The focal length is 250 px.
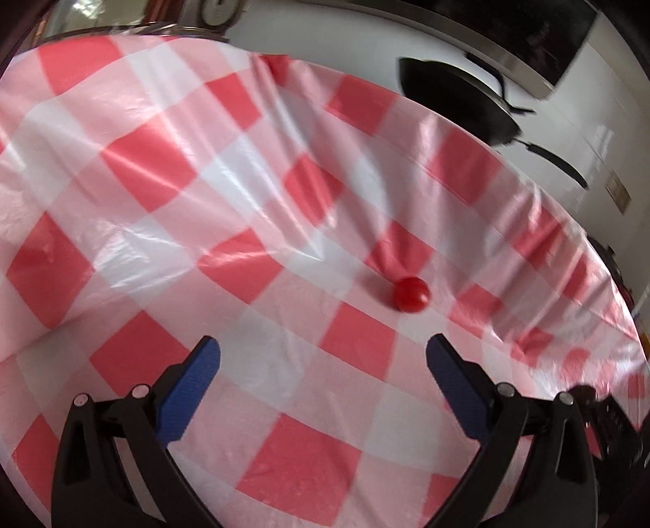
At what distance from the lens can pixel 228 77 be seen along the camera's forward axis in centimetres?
16.5

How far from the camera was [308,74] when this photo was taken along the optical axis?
0.639ft

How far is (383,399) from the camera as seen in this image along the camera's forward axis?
153mm

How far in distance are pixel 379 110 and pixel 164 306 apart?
23.3cm

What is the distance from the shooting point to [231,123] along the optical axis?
0.553 ft

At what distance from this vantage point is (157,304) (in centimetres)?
14.2

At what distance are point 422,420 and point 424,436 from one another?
1.3 centimetres

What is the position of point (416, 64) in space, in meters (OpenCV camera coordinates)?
(0.168, -0.367, 0.329)

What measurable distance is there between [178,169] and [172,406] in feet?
0.465

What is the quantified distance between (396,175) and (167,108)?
0.195 meters

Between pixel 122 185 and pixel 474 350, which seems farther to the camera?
pixel 474 350

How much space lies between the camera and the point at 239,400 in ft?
0.398

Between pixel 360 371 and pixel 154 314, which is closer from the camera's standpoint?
pixel 154 314

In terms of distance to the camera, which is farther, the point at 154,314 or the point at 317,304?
the point at 317,304

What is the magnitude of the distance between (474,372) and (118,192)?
0.199m

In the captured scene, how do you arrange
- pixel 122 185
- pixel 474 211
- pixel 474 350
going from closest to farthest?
pixel 122 185, pixel 474 211, pixel 474 350

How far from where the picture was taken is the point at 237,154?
17.5cm

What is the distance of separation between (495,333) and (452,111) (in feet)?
1.275

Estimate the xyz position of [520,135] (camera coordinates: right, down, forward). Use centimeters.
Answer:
(39.0, -25.7, 33.6)

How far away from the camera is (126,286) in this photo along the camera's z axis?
13.1cm

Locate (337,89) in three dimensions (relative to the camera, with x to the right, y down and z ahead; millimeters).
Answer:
(12, -164, 195)

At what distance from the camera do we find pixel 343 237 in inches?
9.72

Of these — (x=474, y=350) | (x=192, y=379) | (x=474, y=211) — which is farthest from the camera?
(x=474, y=350)
